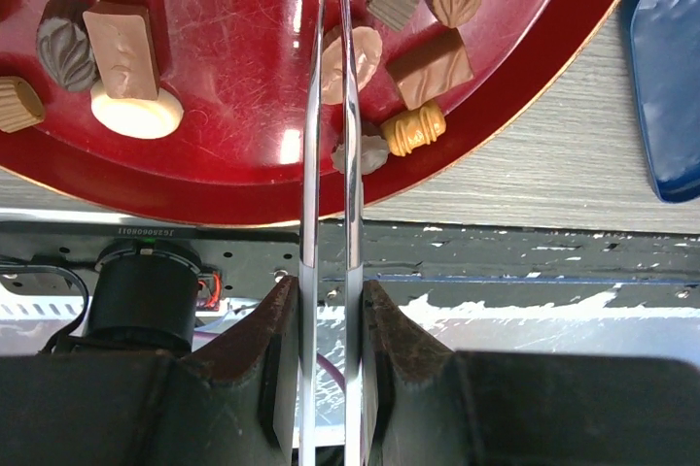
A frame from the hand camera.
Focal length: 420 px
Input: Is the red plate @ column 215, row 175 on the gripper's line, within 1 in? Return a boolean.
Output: false
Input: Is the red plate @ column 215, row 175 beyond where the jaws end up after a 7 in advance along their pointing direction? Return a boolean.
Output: false
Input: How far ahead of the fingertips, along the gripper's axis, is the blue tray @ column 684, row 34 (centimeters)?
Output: The axial distance from the jaws to the blue tray @ column 684, row 34 is 11.9 cm.
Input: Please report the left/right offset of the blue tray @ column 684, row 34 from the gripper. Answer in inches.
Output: The sideways correction needed to align the end effector with the blue tray @ column 684, row 34 is 6.7 in right.
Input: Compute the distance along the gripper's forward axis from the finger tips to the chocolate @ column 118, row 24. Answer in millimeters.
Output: In the gripper's forward direction, the gap from the tips to the chocolate @ column 118, row 24 measures 77 mm.
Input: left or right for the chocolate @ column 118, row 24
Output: With the gripper as reference, the chocolate @ column 118, row 24 sits to the left.
